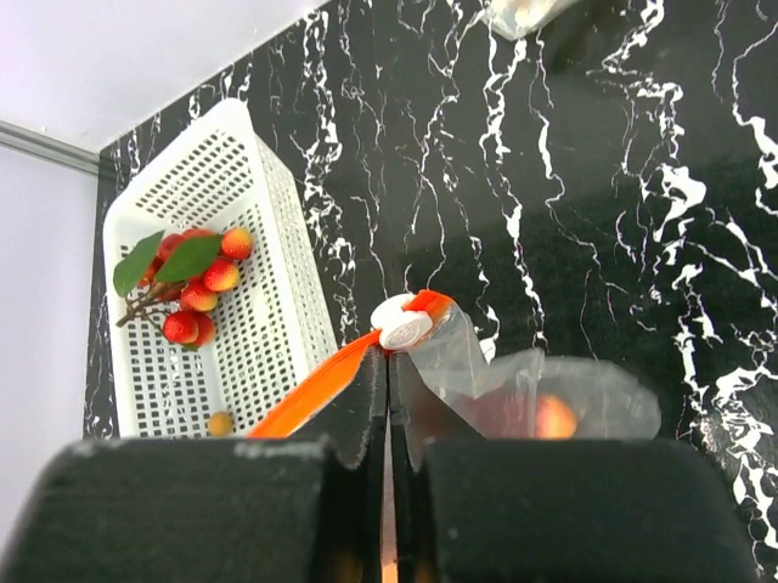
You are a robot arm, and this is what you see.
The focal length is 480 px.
### How far must I translate sideways so my jaws align with the serrated green leaf at (134, 266)?
left by 26.6cm

### Tool tip moves 10cm along its heading. Still short of the serrated green leaf at (134, 266) afterwards? Reply YES or NO.
YES

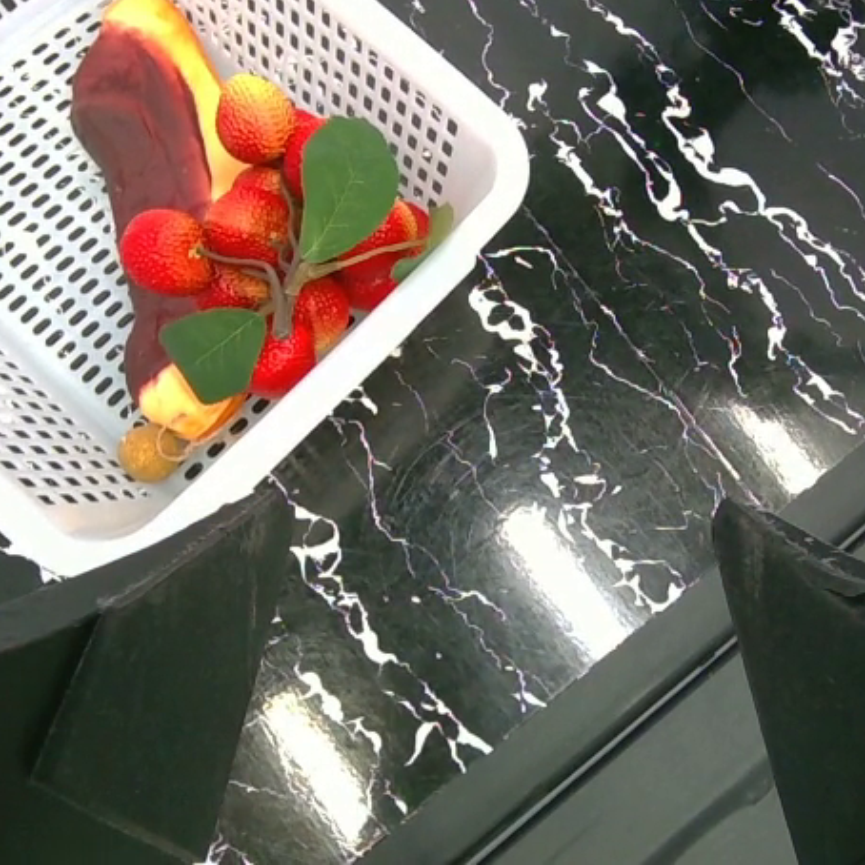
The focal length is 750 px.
### How far must I translate sideways so my jaws align with the food at (256, 113)?
left by 11.2cm

### Tool tip moves 11cm along its heading. Still short of the white basket at (16, 313) afterwards? Reply YES or NO.
YES

